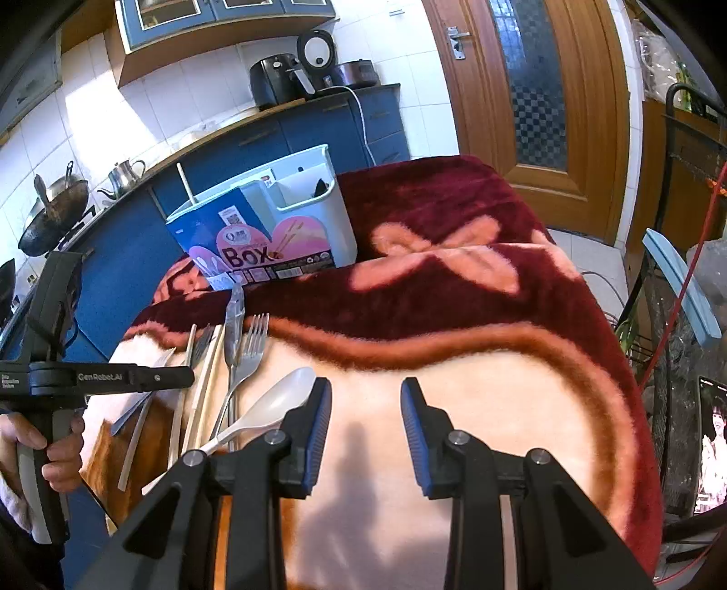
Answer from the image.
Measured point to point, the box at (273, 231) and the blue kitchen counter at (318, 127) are 87.7 cm apart.
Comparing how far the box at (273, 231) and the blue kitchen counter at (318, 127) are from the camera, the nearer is the box.
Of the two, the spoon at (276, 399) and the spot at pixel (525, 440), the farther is the spoon at (276, 399).
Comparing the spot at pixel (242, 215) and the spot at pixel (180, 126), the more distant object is the spot at pixel (180, 126).
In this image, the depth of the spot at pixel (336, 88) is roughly 90.3 cm.
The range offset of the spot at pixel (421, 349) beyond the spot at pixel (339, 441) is 3.0 cm.
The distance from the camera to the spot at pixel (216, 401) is 18.3 cm.
